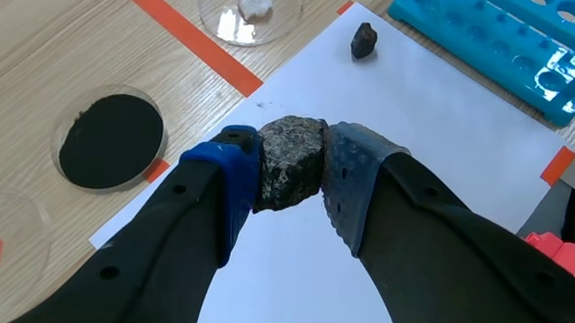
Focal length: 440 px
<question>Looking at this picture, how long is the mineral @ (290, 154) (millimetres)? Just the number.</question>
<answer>30</answer>
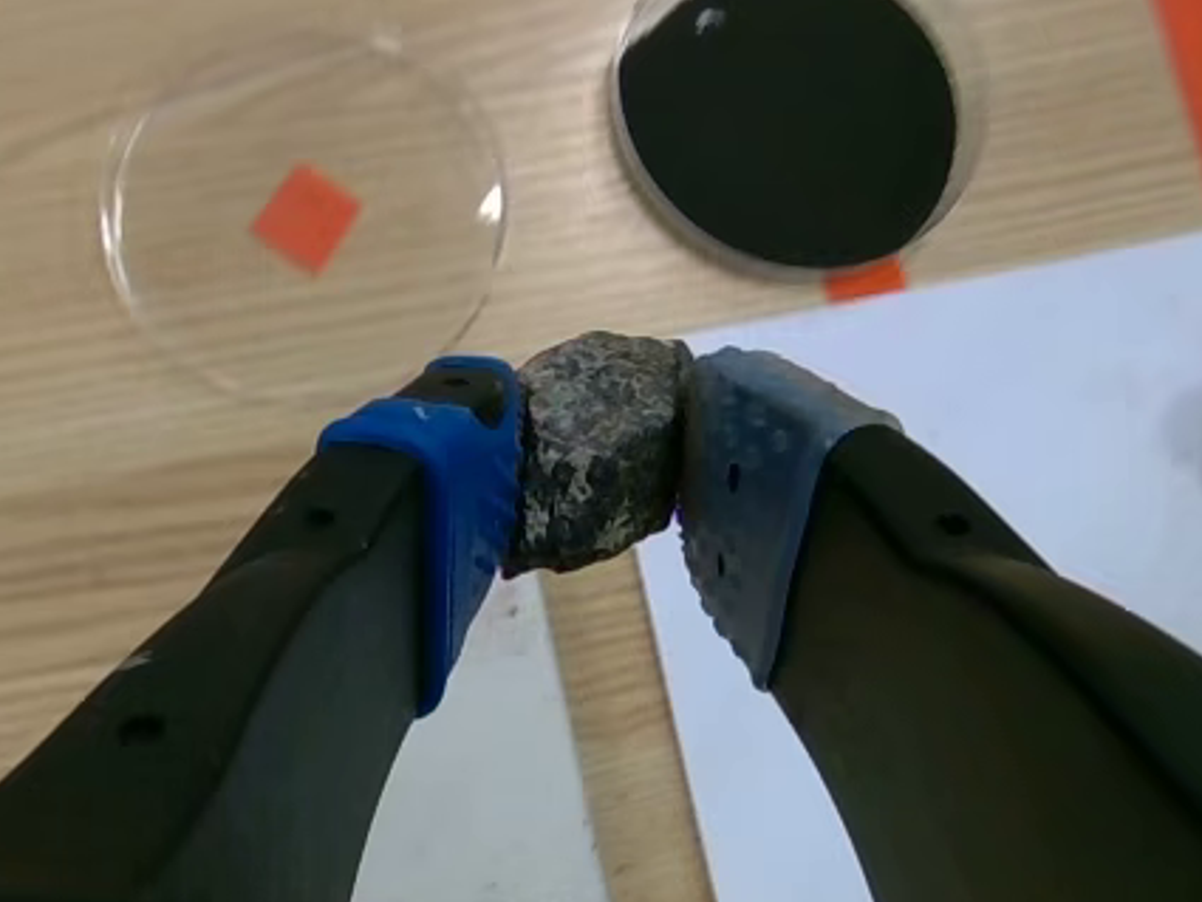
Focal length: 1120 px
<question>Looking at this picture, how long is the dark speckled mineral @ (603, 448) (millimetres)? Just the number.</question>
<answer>30</answer>
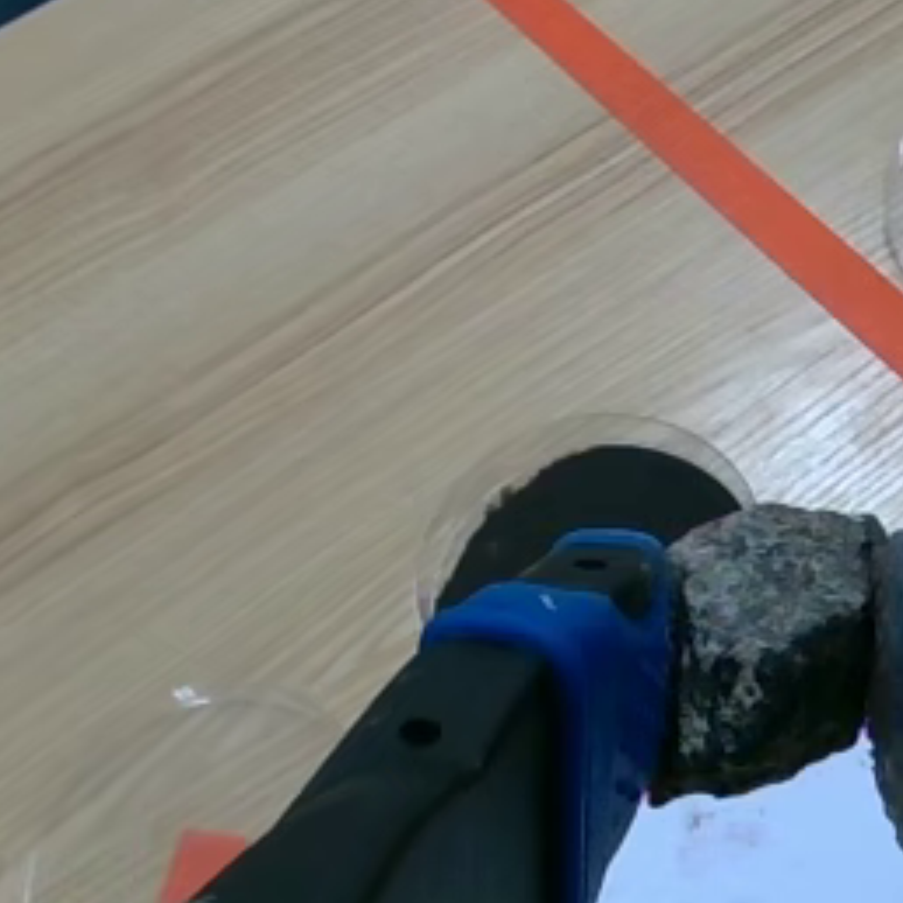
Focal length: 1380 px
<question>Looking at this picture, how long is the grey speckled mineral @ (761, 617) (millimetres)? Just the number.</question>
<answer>29</answer>
